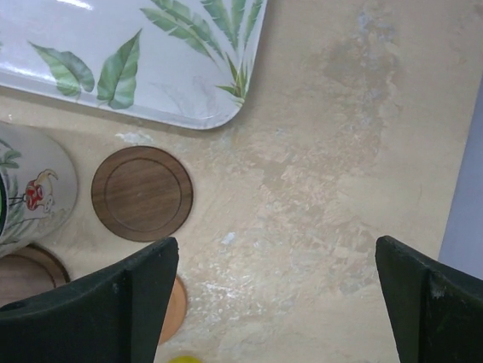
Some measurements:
[request] how far left or right do the fingers have to go to be in line with the white mug seen at (38, 181)
Reply in plain English.
[reply] For the white mug seen at (38, 181): 16.5 centimeters to the left.
[request] How far apart are the jaw tips and the dark coaster seen at (141, 189)? Reply in plain English.
[reply] Distance is 20.7 centimeters.
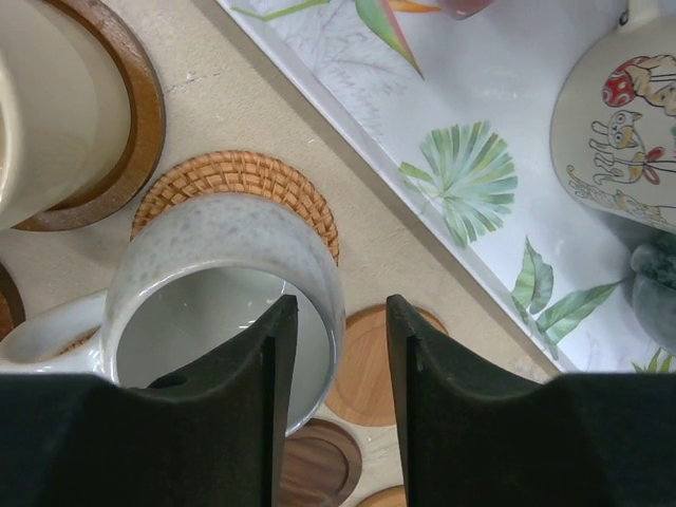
[request] how far left or right do the fingers have to go to be in line with the white cup seen at (209, 264)
Reply in plain English.
[reply] For the white cup seen at (209, 264): 4.1 centimeters to the left.
[request] How far apart are the jaw tips and the dark wooden coaster seen at (90, 206)? Reply in plain English.
[reply] Distance is 13.1 centimeters.
